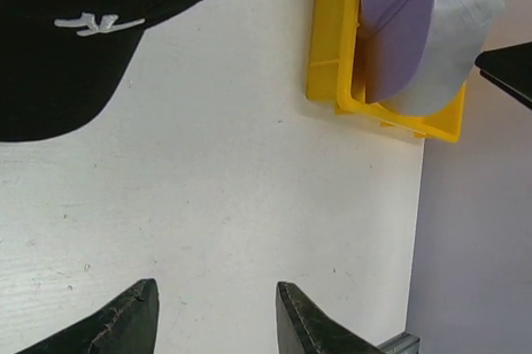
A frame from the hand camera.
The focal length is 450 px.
[request] How does the brim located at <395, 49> compare with the hat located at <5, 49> in distance from the camera? Answer closer or farther.
[reply] Farther
[request] In the frame, is the hat right or left of the jaws?
[reply] Left
[request] right or left: where does the hat have to go to get to the yellow tray located at <337, 59>?
[reply] Right
[request] When the hat is the comparison point, does the yellow tray located at <337, 59> sit closer to the camera or farther from it?
[reply] Farther
[request] which direction does the hat need to be dragged to reach the brim, right or left?
[reply] Right
